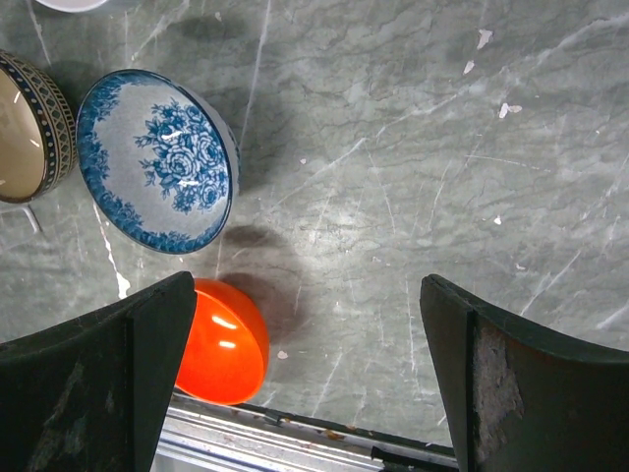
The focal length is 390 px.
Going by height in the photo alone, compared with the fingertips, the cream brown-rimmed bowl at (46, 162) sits higher.
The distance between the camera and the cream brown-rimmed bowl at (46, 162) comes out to 27 cm.
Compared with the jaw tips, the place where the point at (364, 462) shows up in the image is lower.
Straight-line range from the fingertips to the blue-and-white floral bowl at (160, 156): 20 cm.
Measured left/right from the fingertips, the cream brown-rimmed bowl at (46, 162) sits 19 cm left.
